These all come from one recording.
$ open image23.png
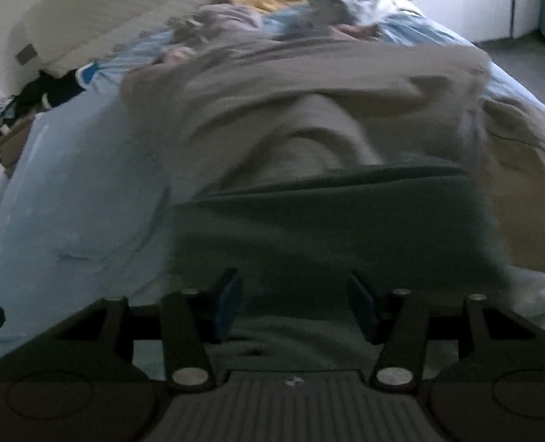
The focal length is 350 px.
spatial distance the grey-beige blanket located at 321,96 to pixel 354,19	61 centimeters
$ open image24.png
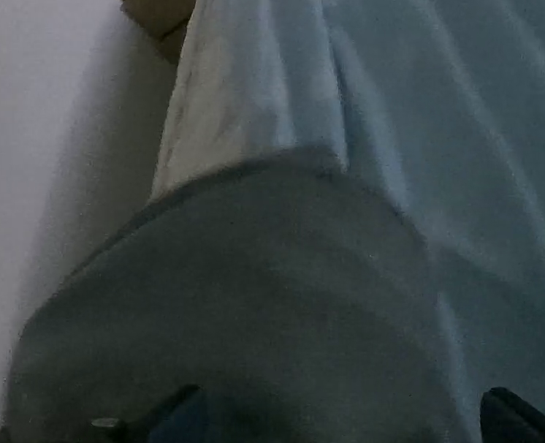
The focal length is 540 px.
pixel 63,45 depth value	107 centimeters
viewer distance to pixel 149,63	133 centimeters
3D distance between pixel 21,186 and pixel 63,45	36 centimeters
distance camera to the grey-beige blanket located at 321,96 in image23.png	37 centimeters
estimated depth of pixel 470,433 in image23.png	4 centimeters
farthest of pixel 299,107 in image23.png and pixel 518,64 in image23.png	pixel 518,64 in image23.png
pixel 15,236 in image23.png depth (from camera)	83 centimeters
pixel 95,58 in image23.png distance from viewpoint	147 centimeters
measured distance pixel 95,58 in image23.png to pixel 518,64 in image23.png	210 centimeters
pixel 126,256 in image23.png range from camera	63 centimeters
